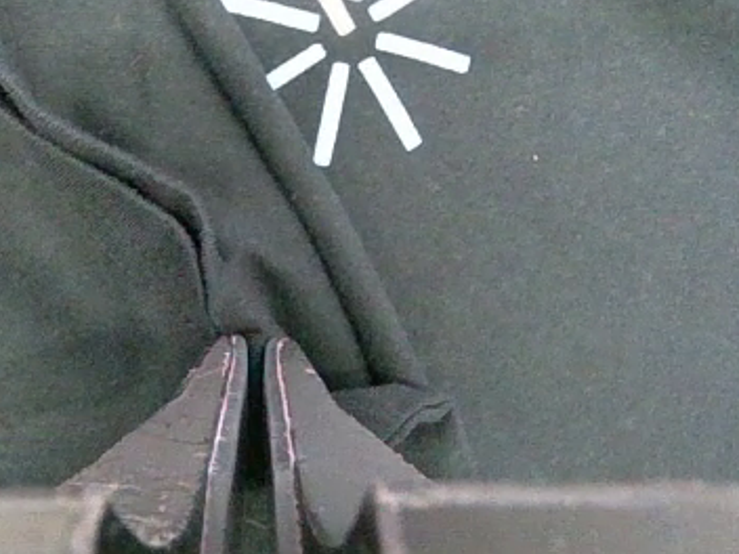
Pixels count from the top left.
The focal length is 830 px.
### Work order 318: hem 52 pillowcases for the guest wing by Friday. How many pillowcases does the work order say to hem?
52 pillowcases

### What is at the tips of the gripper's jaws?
Folded dark fabric

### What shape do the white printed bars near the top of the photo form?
A starburst

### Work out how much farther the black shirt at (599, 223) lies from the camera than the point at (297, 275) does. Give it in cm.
The range offset of the black shirt at (599, 223) beyond the point at (297, 275) is 2.5 centimeters.

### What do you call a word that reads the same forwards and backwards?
A word that reads the same in both directions is called a palindrome.

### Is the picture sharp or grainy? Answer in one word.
Grainy

